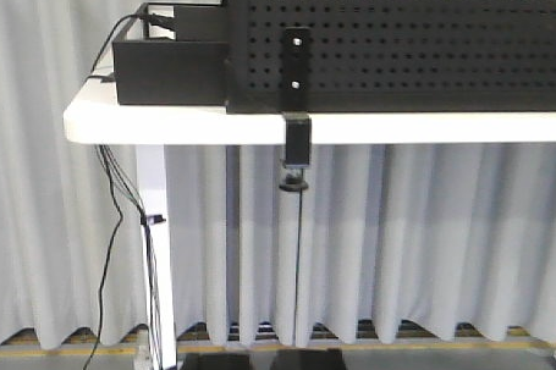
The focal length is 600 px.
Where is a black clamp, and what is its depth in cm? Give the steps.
Location: (296, 39)
Edge pixels: (295, 192), (296, 27)
Size in pixels = √((296 − 295)² + (192 − 27)²) = 165 px
True size ≈ 18.4 cm
Distance from the camera = focal length × true size / size in pixels = 600 × 18.4 / 165 = 66.9 cm
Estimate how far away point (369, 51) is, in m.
0.67
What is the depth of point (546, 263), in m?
1.63
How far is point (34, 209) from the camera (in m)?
1.46
